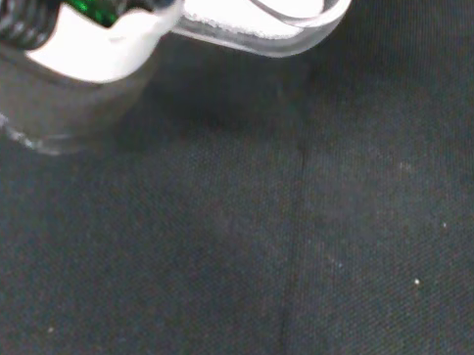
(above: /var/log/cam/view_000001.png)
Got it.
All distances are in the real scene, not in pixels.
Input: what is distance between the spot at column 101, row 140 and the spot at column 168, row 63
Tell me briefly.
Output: Roughly 0.024 m in a straight line.
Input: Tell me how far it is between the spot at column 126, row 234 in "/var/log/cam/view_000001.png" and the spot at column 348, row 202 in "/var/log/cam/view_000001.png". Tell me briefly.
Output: I'd say 0.047 m.
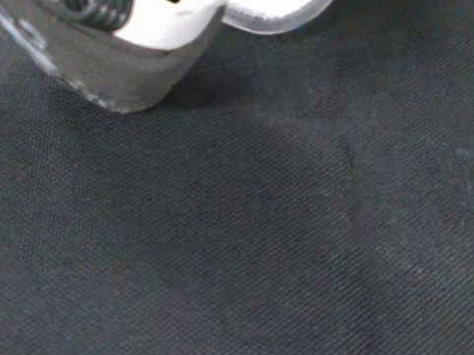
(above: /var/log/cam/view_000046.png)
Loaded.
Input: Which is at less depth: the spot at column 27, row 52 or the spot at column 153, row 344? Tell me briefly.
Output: That's the spot at column 153, row 344.
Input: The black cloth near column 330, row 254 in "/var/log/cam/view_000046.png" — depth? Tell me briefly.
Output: Around 0.108 m.
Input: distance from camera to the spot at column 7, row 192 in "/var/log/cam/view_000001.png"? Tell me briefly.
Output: It's roughly 0.125 m from the lens.
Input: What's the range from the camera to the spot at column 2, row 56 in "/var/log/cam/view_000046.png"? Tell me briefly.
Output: Close to 0.124 m.
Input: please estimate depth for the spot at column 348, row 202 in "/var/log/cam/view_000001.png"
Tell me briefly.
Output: Roughly 0.130 m from the viewpoint.
